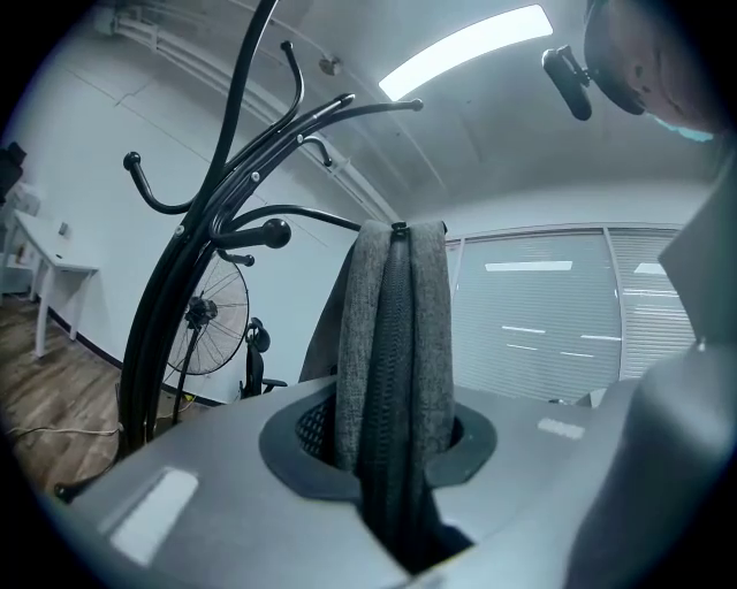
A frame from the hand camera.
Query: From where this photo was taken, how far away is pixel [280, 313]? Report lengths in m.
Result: 1.553 m.
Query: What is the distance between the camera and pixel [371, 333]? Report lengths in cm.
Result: 7.9 cm.
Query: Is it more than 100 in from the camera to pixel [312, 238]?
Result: No.
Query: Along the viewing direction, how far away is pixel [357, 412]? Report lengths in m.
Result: 0.068 m.
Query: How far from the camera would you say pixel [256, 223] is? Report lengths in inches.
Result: 54.6 in.
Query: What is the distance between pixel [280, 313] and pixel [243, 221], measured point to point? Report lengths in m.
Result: 1.592 m.
